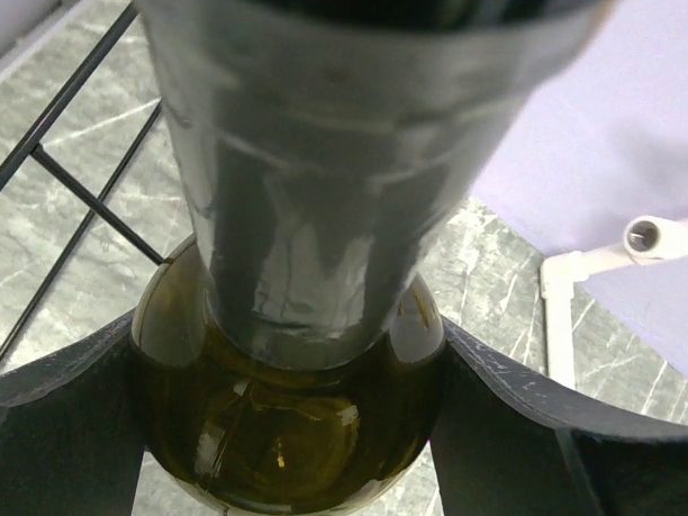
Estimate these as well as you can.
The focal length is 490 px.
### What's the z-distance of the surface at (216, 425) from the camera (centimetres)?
9.5 cm

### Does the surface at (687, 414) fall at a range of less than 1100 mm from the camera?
yes

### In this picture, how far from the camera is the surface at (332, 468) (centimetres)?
9.5 cm

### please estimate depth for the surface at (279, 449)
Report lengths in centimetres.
9.3 cm

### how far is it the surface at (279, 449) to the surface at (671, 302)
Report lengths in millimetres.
612 mm

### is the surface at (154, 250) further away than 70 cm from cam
no

